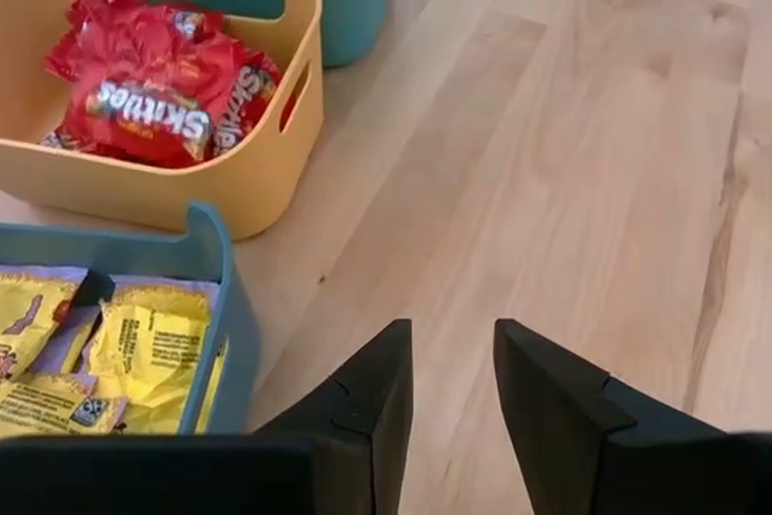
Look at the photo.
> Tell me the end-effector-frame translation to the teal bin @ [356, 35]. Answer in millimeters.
49 to the left, 91 up and 228 forward
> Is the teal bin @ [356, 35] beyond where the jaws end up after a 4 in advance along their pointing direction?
yes
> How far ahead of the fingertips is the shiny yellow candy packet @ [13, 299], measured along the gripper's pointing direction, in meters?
0.10
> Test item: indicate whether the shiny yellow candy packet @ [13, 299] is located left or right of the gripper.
left
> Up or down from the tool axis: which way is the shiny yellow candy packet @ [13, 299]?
down
